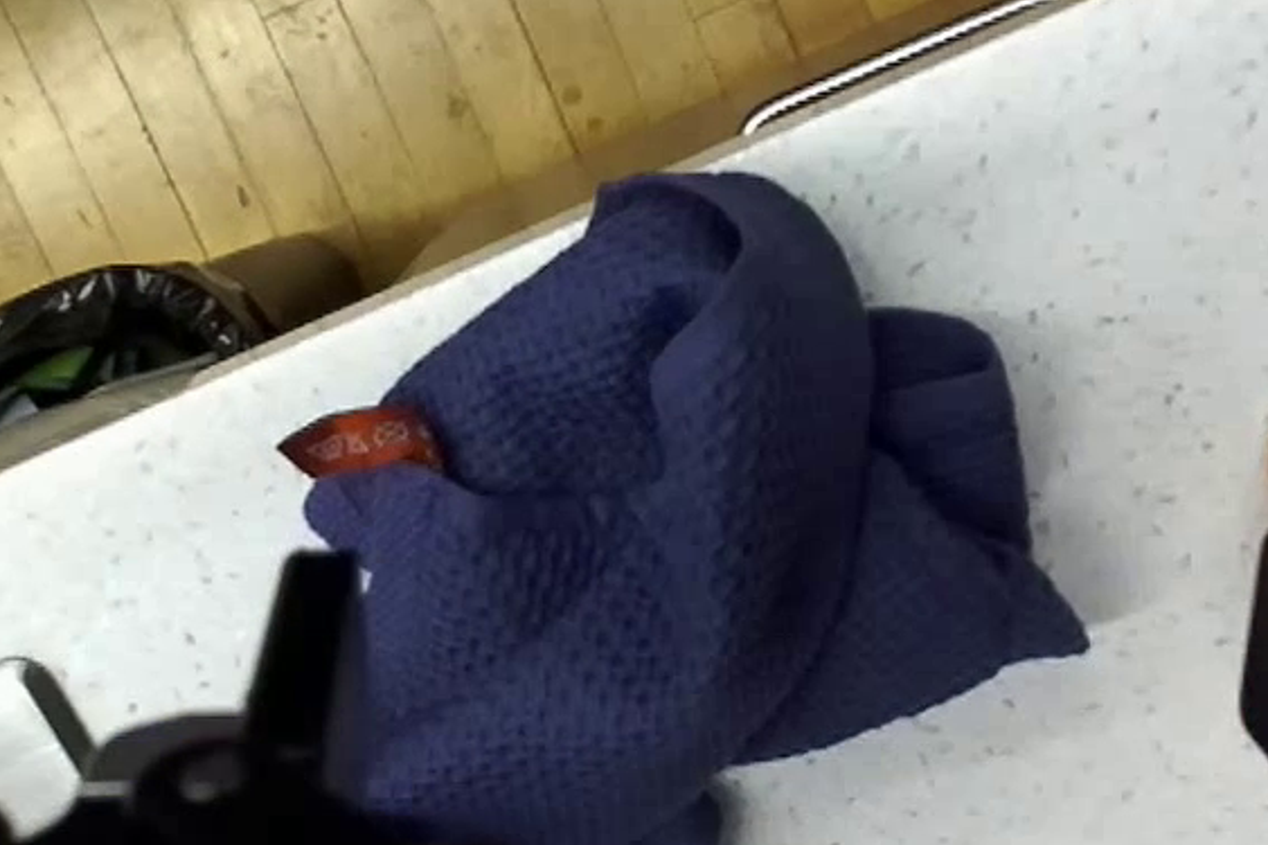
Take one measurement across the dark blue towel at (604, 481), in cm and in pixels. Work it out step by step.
Physical span ≈ 11.9 cm
Endpoints: (482, 314), (800, 748)
Apparent span = √((800 - 482)² + (748 - 314)²) = 538 px
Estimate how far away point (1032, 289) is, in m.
0.38
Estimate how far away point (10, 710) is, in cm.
38.7
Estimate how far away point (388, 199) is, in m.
1.22
